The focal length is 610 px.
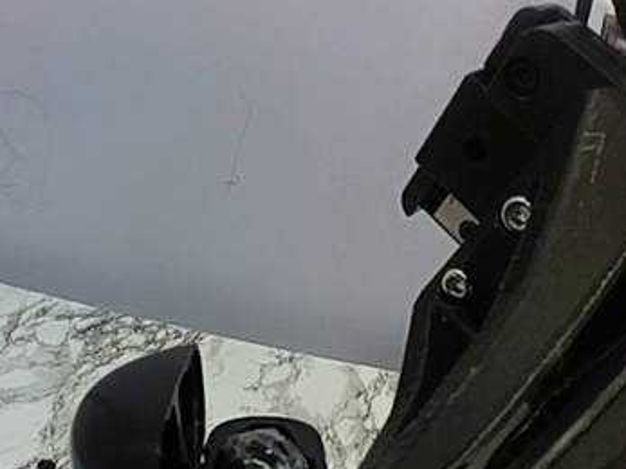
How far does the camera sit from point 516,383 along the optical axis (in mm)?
73

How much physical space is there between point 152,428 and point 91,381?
1.800ft

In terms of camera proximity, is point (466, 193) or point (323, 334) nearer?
point (466, 193)

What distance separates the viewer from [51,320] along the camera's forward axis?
669 millimetres

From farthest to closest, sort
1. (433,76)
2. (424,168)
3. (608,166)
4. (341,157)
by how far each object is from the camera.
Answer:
(341,157), (433,76), (424,168), (608,166)

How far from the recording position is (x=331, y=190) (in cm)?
70.2

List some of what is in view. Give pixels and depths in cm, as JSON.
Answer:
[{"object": "round clamshell", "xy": [134, 442], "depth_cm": 8.1}]

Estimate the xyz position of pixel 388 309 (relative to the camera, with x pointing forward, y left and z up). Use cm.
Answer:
(74.3, -9.4, -9.2)

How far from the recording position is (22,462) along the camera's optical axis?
1.475ft

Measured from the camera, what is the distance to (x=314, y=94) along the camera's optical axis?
0.67 m

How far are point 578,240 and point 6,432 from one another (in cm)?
53.6

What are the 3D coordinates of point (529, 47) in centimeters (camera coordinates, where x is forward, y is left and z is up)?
(11.0, -4.3, 3.6)

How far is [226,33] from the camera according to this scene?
2.143ft

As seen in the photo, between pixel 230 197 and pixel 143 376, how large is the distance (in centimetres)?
63.3

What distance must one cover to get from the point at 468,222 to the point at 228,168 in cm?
58.4

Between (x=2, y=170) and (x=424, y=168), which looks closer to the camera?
(x=424, y=168)

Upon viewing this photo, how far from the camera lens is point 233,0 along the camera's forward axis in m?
0.64

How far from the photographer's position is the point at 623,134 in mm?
89
